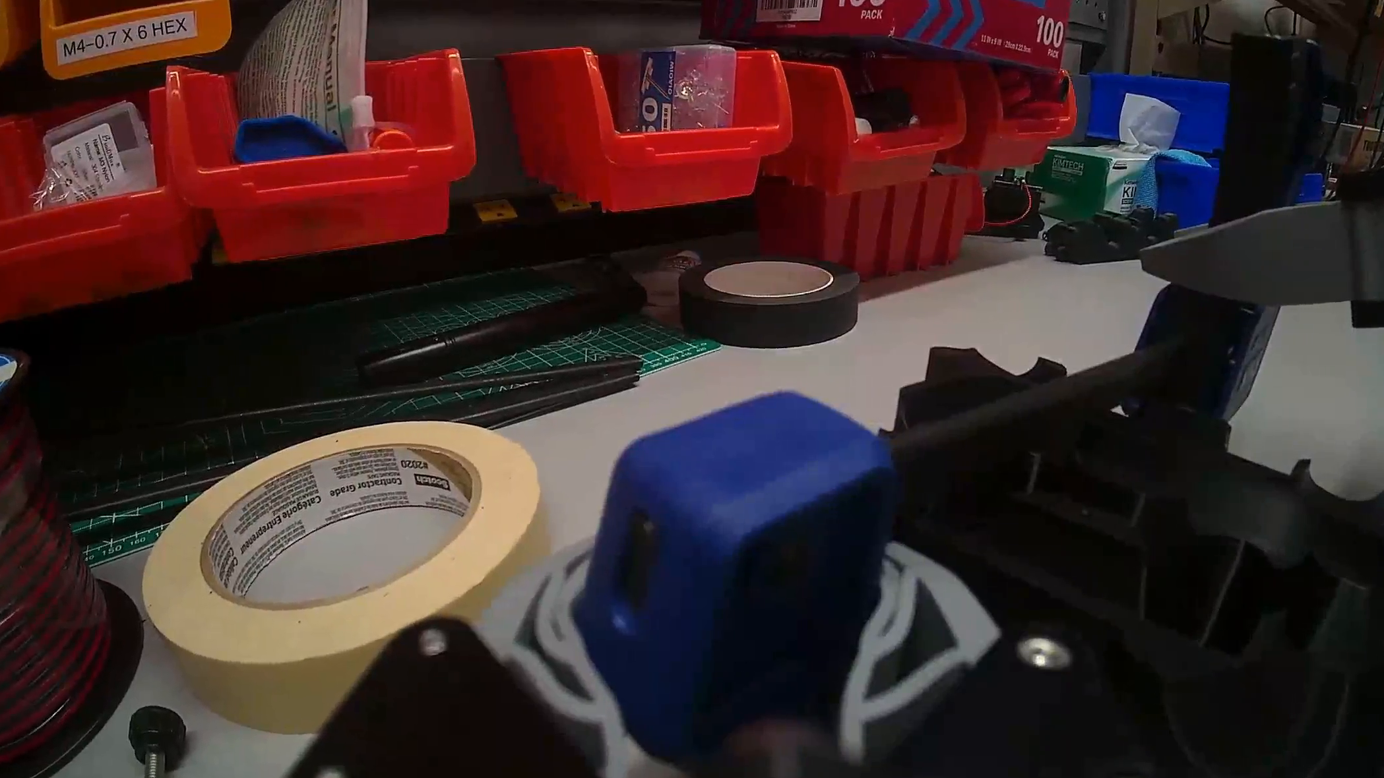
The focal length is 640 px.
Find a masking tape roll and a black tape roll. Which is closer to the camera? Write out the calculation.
Masking tape roll: at (272, 642), depth ≈ 12.8 cm
Black tape roll: at (753, 301), depth ≈ 34.9 cm
Comparison: 12.8 < 34.9
Closer to the camera: masking tape roll
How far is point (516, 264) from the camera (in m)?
0.517
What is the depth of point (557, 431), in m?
0.269
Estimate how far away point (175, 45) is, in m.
0.237
